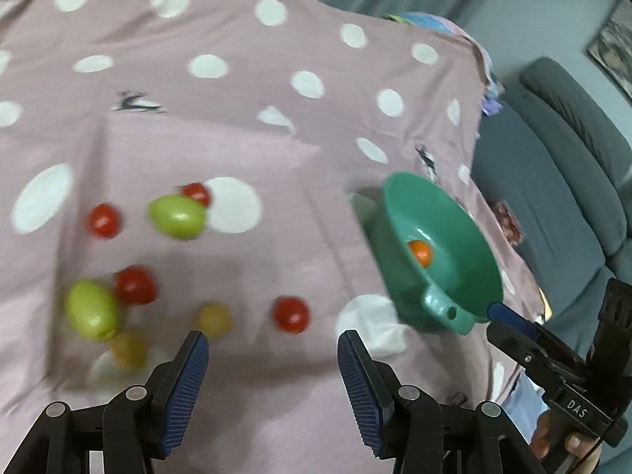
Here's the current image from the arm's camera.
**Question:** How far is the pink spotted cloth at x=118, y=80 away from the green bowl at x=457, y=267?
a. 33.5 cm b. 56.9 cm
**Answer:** b

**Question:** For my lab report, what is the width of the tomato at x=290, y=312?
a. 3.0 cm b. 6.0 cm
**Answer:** a

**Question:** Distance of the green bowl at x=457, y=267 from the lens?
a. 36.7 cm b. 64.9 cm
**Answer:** a

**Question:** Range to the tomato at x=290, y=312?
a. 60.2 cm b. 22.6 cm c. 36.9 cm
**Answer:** b

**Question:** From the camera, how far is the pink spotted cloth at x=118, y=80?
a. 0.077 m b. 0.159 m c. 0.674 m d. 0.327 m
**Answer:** d

